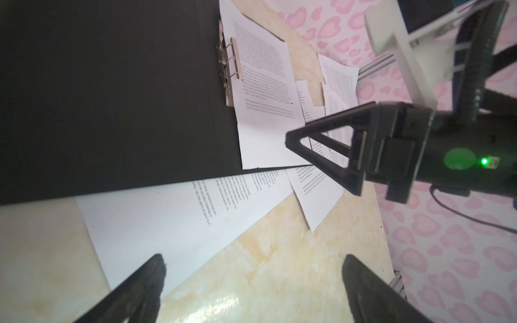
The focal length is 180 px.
Query: gripper stays still: does the black cover @ x=117, y=117 need to go right to line up with it?
[a] Yes
[b] No
Result: [a]
Query: Does pushing the gripper 7.2 inches ahead make its fingertips overshoot the black cover @ x=117, y=117?
[a] Yes
[b] No
Result: [a]
